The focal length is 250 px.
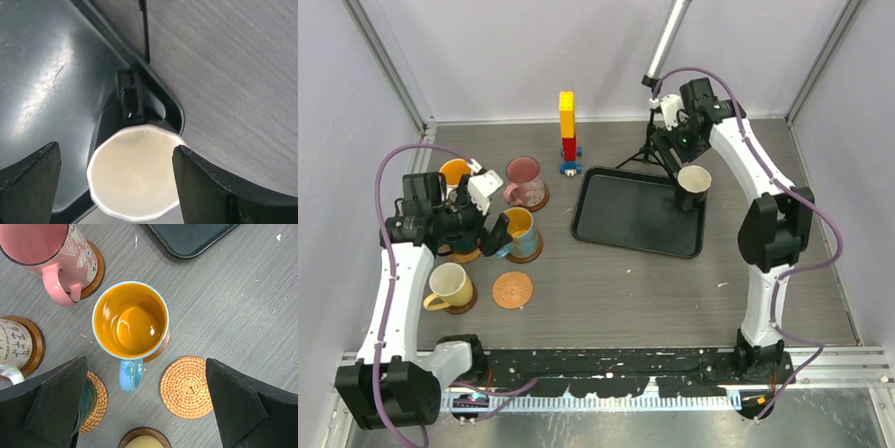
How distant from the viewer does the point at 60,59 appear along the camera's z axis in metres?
0.258

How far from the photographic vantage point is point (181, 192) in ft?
0.423

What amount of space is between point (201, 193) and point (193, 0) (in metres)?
0.223

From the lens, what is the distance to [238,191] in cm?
8.1

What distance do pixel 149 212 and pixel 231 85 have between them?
0.587 feet

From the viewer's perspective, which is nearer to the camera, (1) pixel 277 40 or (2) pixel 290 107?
(1) pixel 277 40

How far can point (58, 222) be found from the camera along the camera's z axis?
0.310m

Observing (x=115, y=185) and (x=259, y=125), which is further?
(x=259, y=125)

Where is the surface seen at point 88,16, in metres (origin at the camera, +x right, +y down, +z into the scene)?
(-0.062, -0.096, 0.247)

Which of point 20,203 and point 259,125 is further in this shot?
point 259,125

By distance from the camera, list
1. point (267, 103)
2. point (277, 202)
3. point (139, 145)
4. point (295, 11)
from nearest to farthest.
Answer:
point (277, 202) < point (139, 145) < point (295, 11) < point (267, 103)

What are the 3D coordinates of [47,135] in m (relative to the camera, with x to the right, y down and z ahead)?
(-0.119, 0.027, 0.282)

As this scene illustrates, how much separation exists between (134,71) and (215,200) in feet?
0.429

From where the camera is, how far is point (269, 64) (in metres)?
0.306

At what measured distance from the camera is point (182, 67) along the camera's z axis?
0.942 ft

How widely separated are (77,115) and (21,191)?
0.658 ft

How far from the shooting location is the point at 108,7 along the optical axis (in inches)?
9.89

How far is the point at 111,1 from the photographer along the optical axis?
250mm

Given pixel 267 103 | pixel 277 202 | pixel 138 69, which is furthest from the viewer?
pixel 267 103

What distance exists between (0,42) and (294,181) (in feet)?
1.373

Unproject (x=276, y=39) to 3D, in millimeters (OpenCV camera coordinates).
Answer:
(141, -81, 297)

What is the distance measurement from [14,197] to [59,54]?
0.203m

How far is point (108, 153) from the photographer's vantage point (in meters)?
0.187
